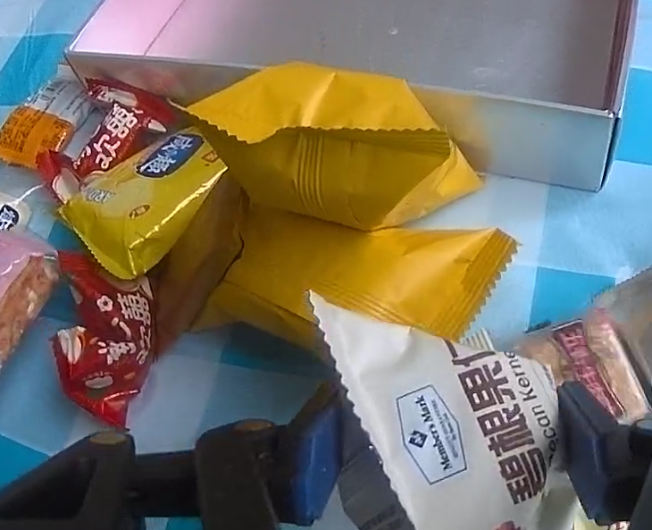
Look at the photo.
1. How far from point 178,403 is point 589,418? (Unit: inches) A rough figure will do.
Around 7 inches, point to point.
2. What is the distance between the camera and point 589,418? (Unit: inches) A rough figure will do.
Somewhere near 4 inches.
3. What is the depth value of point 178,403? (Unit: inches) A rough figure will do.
Somewhere near 10 inches.
